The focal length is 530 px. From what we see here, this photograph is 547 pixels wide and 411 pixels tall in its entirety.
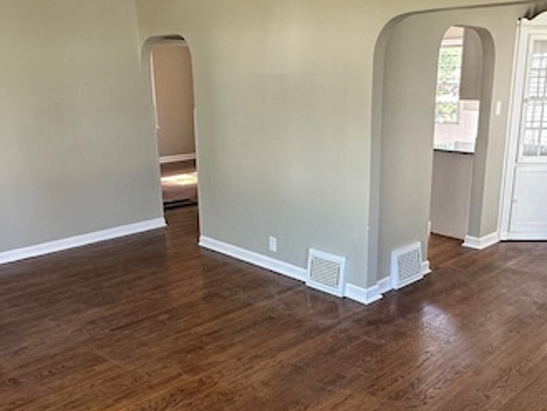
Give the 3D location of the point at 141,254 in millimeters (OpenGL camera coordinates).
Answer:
(-1311, -501, -5369)

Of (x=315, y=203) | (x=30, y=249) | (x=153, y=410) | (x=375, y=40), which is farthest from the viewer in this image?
(x=30, y=249)

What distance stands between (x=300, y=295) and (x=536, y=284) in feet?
6.58

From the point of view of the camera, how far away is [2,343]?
362 centimetres

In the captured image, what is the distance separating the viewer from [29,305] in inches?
166

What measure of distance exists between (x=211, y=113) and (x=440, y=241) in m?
2.73

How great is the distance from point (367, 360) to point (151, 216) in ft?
12.1

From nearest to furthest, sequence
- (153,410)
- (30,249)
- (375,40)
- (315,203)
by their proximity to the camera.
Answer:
(153,410)
(375,40)
(315,203)
(30,249)

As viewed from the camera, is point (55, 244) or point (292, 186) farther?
point (55, 244)

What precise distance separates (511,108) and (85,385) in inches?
179

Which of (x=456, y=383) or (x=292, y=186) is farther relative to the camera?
(x=292, y=186)

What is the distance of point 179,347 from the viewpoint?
3.49 m

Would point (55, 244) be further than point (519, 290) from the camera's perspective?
Yes

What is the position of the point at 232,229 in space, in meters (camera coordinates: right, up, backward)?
(-0.39, -0.25, -5.23)

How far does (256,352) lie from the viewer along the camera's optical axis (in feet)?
11.1

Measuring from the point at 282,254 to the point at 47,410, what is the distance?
237 cm

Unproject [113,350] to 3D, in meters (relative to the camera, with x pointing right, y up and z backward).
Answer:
(-1.04, -0.96, -3.48)

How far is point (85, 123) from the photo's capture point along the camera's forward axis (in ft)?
18.1

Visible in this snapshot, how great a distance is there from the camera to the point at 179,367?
324 cm

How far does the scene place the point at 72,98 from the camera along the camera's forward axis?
5401mm

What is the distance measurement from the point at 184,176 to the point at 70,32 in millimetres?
4274

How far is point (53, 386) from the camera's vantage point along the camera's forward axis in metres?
3.08

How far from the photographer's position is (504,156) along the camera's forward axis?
534 cm
